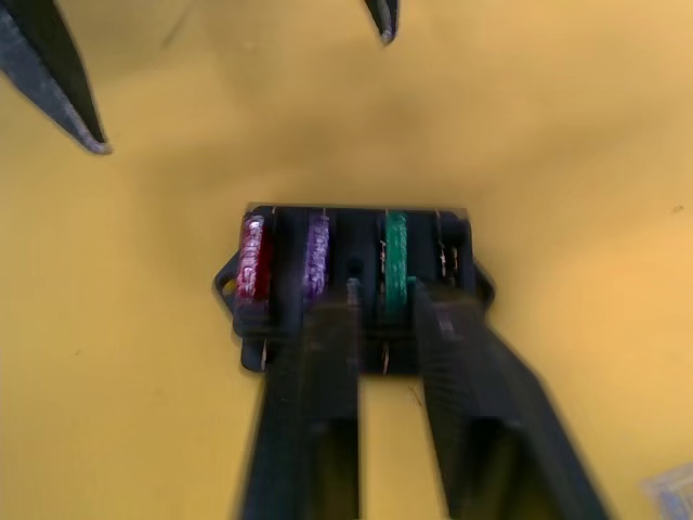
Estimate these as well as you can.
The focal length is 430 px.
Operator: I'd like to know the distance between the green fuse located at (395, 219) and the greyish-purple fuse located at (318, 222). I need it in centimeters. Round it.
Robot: About 2 cm apart.
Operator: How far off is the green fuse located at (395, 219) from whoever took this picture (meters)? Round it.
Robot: Depth: 0.11 m.
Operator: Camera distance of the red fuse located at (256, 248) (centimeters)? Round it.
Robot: 11 cm.
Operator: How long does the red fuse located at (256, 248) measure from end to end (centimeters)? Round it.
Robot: It's 2 cm long.
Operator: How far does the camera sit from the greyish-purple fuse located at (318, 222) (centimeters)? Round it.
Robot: That's 12 cm.
